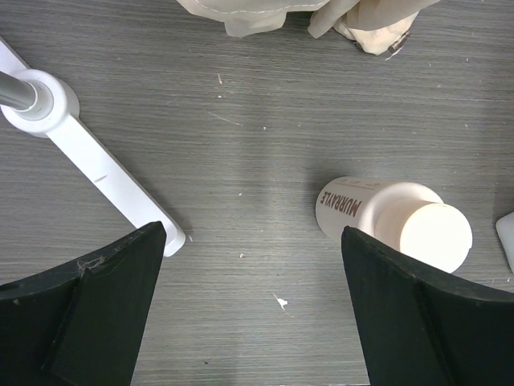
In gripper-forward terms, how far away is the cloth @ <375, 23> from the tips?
0.151 metres

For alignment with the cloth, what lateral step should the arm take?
0.085 metres to the right

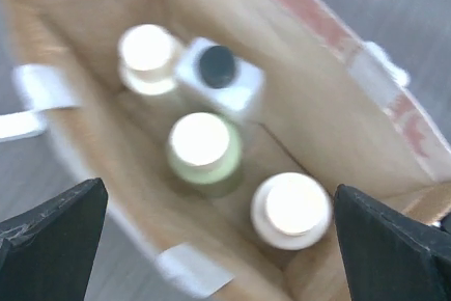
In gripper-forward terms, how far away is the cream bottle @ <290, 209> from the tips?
0.090 metres

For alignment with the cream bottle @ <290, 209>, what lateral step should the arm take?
0.056 metres to the right

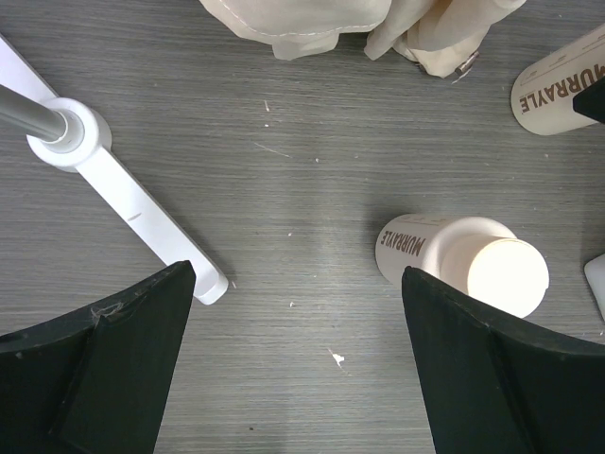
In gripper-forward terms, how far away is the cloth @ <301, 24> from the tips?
0.048 metres

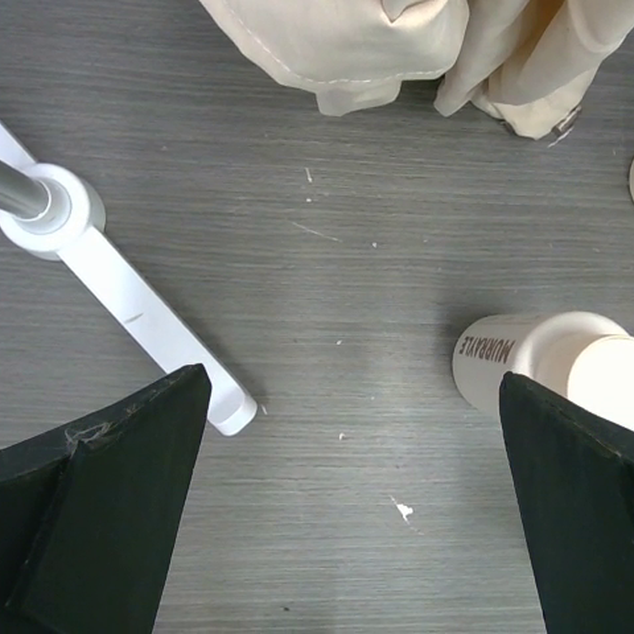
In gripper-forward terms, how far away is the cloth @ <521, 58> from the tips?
0.157 metres

